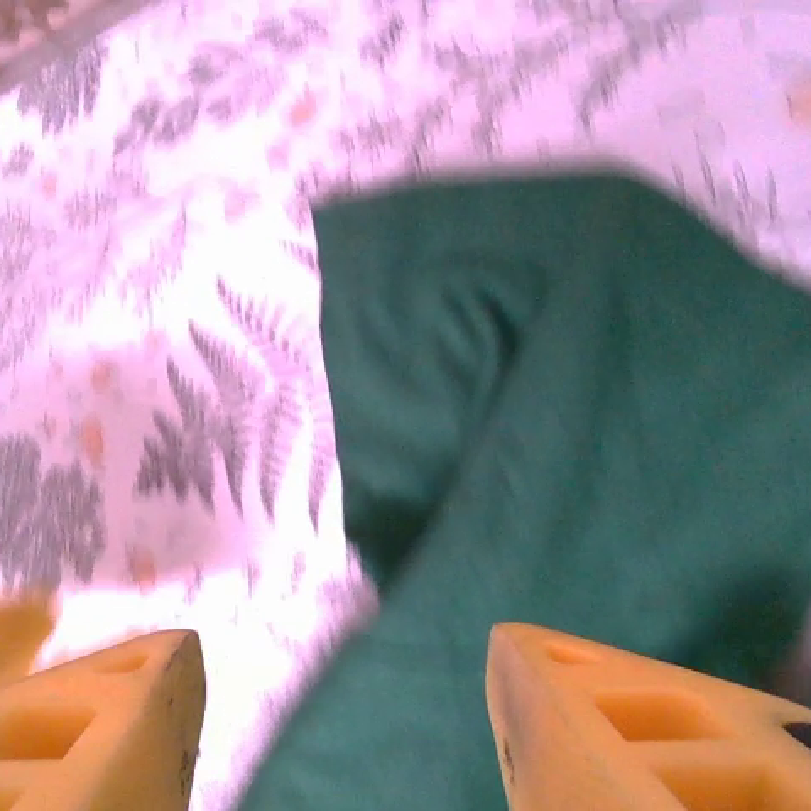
Input: Is the green shirt near (604,457) left or right of the robot hand?
Output: Right
